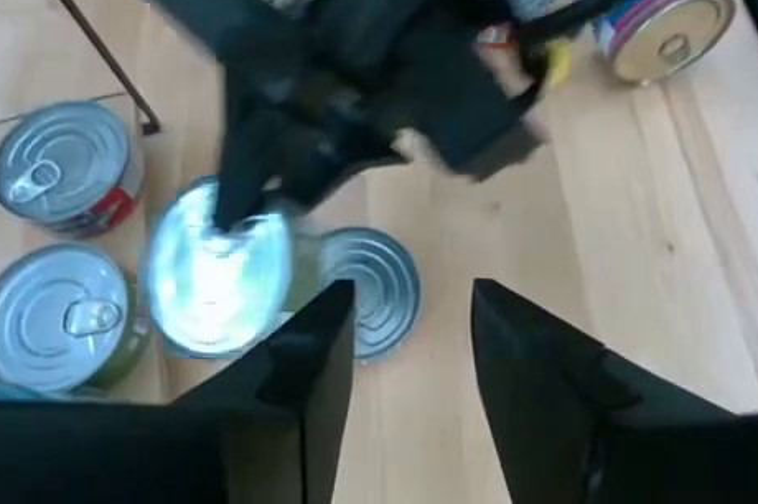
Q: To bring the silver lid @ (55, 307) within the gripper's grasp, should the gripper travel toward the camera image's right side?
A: no
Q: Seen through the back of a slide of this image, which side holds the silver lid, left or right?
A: right
